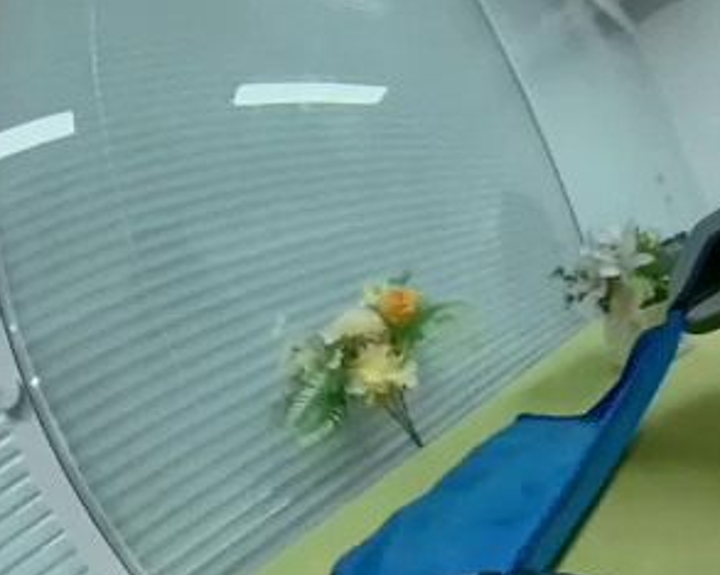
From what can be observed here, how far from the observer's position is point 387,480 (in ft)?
1.370

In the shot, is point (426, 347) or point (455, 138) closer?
point (426, 347)

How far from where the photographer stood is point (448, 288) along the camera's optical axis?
61.9 centimetres

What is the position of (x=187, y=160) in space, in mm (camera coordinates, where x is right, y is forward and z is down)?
(-218, 492, -161)

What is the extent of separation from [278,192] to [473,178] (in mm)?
388

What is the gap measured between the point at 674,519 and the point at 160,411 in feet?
1.556

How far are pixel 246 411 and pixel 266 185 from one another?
290mm

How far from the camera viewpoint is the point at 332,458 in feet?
1.479

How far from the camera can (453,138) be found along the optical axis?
73.8 centimetres

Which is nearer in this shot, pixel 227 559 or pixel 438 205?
pixel 227 559

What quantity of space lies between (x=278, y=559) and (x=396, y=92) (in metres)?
0.750

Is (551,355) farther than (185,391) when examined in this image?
Yes

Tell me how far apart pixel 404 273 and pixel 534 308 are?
34.2cm

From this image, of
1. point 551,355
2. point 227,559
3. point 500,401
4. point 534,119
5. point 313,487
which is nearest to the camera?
point 227,559

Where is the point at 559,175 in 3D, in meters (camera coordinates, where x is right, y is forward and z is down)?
(0.502, 0.913, -0.325)

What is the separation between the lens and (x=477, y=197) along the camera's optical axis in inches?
28.42

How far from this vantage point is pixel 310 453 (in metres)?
0.443

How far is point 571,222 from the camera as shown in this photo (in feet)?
2.884

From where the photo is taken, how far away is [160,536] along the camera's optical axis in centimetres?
34.5

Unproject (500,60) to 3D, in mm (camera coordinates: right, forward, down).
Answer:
(323, 927, -627)

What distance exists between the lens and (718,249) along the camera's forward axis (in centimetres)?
20.6

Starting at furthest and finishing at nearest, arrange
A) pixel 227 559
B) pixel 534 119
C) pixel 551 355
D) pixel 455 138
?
pixel 534 119
pixel 455 138
pixel 551 355
pixel 227 559

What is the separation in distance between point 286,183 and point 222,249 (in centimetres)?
13.1
